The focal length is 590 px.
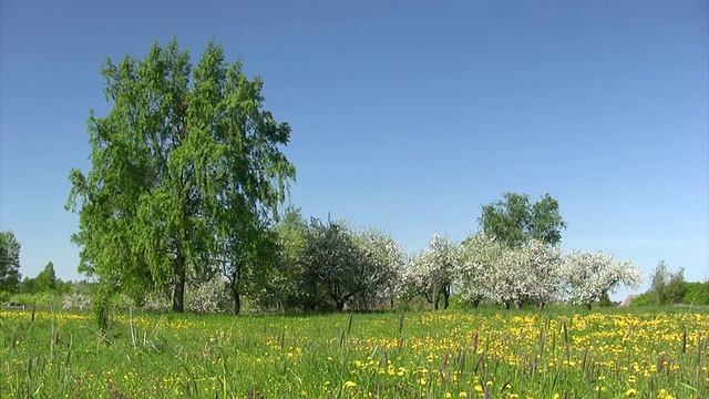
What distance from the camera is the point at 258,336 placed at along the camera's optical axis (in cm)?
1240

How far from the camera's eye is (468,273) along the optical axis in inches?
1965

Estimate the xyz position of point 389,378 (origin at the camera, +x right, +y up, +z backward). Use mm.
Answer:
(339, -1738, -5750)

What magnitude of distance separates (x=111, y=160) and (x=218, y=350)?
84.0ft

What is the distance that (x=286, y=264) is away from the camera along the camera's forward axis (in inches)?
1506

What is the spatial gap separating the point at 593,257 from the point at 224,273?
34.2 m

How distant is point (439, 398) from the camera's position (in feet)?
15.3

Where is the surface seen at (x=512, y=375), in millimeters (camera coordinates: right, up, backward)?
(1565, -1741, -5871)

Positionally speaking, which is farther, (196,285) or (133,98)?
(196,285)

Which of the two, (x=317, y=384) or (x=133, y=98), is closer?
(x=317, y=384)

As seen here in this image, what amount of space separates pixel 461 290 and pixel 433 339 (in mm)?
39288

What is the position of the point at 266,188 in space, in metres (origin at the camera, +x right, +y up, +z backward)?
(-4.86, 0.58, -32.69)

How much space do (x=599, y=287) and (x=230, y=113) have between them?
36024 mm

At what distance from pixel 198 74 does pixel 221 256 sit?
10078 mm

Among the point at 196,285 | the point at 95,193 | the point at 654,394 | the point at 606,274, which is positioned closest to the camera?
the point at 654,394

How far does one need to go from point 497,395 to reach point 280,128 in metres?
30.9

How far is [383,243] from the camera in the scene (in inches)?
1812

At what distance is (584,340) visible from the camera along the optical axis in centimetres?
1230

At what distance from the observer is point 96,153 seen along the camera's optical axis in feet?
101

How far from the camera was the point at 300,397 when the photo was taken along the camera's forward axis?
207 inches

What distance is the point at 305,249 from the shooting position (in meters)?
39.0

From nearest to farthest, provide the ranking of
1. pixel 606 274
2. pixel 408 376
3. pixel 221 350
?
pixel 408 376
pixel 221 350
pixel 606 274

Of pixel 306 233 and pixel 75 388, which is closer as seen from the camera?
pixel 75 388
